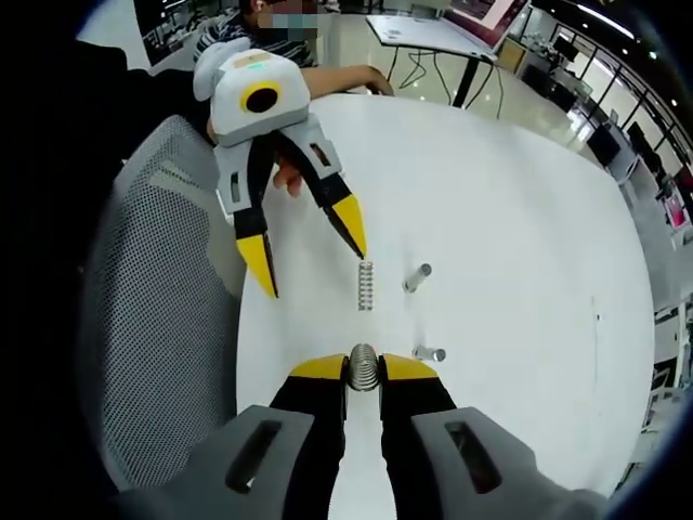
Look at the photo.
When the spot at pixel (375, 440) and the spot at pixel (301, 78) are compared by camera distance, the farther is the spot at pixel (375, 440).
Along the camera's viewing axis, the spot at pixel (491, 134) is 37.9 cm out.
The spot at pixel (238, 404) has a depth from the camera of 19.3 cm.
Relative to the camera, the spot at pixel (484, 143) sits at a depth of 36.2 cm.
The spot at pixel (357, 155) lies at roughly 32.8 cm from the camera.
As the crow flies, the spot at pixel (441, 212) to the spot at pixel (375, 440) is 28.8 cm.
